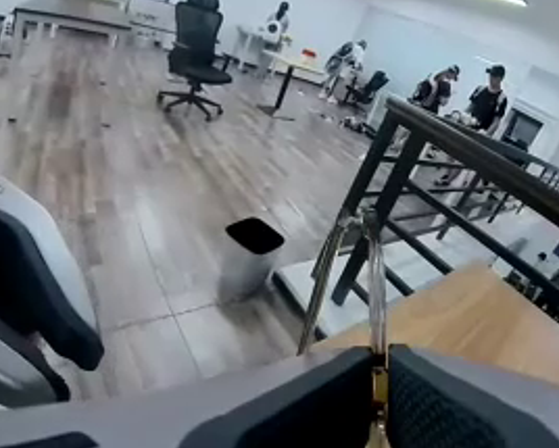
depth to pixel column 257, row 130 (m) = 3.32
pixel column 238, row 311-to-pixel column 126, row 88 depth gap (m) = 1.73
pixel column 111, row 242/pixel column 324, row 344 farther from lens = pixel column 111, row 242
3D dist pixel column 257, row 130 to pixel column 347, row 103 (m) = 2.96
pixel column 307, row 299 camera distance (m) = 1.45
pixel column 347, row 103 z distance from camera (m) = 5.55
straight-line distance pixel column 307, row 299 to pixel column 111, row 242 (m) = 0.95
